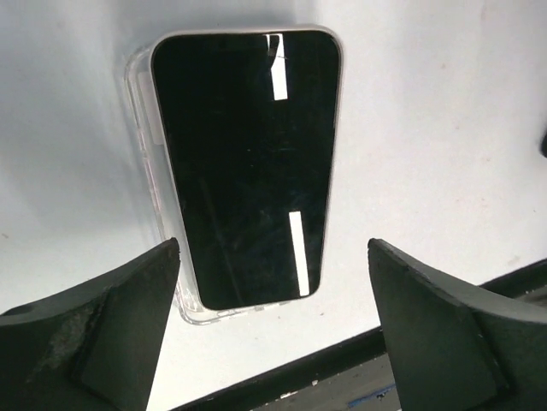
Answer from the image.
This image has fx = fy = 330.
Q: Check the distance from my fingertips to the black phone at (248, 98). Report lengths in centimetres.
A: ~6.4 centimeters
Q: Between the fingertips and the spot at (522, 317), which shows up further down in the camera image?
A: the spot at (522, 317)
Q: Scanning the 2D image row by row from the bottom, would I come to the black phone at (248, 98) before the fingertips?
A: no
